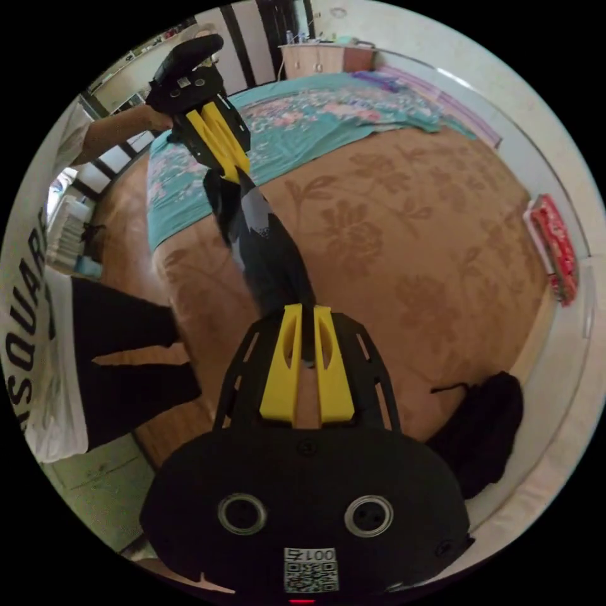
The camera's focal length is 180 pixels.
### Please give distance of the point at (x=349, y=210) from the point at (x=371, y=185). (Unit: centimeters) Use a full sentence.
The straight-line distance between the point at (x=349, y=210) and the point at (x=371, y=185) is 10.4 cm.

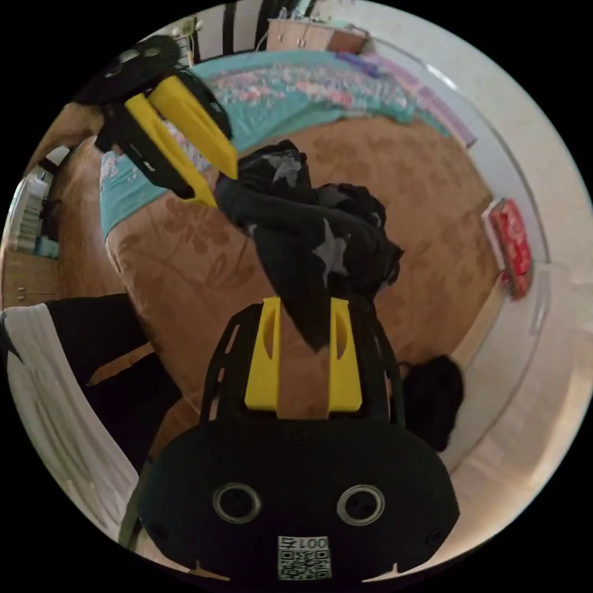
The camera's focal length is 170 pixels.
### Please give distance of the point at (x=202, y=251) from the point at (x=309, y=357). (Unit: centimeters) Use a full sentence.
The straight-line distance between the point at (x=202, y=251) and the point at (x=309, y=357) is 29.7 cm.

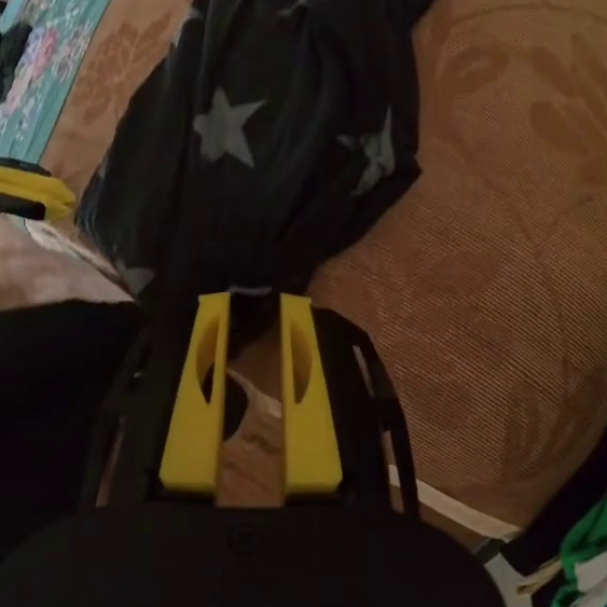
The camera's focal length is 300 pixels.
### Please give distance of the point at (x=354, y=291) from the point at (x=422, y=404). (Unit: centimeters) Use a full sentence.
The straight-line distance between the point at (x=354, y=291) and the point at (x=422, y=404) is 8.2 cm.

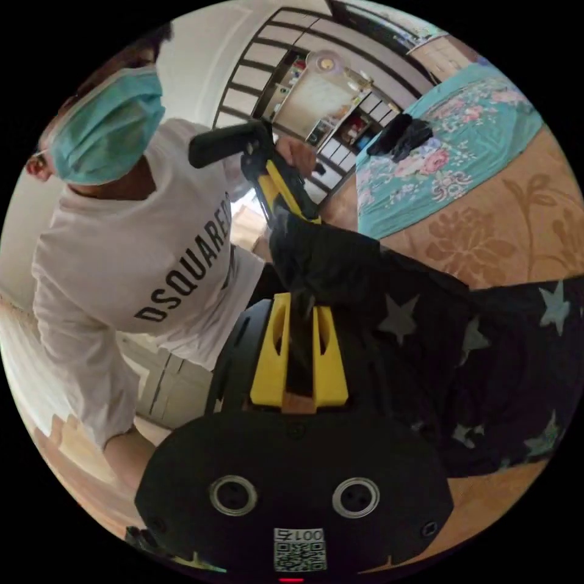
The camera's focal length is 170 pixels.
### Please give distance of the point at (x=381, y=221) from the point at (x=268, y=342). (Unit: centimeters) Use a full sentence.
The straight-line distance between the point at (x=381, y=221) and the point at (x=268, y=342) is 43.7 cm.

